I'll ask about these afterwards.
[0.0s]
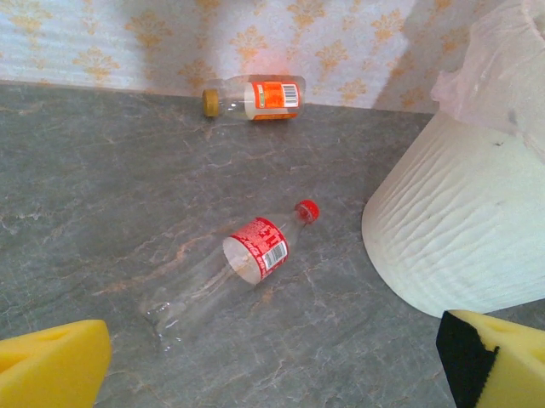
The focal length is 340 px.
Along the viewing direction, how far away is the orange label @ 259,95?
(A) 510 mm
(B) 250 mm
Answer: A
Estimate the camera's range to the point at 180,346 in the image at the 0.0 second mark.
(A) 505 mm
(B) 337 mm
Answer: B
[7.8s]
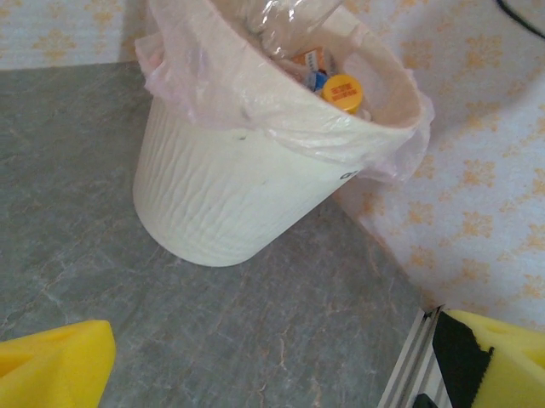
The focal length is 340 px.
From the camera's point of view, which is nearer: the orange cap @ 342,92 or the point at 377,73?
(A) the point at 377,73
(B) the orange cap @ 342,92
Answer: B
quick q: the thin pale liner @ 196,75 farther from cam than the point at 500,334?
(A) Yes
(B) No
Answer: A
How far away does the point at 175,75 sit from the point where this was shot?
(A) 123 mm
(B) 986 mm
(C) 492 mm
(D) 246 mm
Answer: D
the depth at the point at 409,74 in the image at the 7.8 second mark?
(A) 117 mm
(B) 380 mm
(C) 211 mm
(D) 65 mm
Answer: B
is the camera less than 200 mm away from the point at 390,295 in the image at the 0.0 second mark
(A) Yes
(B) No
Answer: B
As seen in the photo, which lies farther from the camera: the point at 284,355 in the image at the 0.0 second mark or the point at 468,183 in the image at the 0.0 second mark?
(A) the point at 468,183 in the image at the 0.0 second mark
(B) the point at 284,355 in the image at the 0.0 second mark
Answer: B
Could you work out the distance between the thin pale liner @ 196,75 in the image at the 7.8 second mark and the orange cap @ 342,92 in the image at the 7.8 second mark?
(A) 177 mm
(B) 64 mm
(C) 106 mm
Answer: C
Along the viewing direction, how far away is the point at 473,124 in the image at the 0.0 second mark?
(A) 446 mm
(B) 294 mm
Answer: B
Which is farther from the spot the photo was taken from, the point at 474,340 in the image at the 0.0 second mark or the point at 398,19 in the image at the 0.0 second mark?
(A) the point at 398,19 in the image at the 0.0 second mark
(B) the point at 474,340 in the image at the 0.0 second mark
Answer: A
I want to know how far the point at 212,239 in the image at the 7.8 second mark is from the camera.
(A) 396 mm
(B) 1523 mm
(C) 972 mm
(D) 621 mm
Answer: A
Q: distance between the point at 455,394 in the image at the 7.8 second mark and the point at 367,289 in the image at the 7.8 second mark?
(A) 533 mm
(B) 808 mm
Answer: A
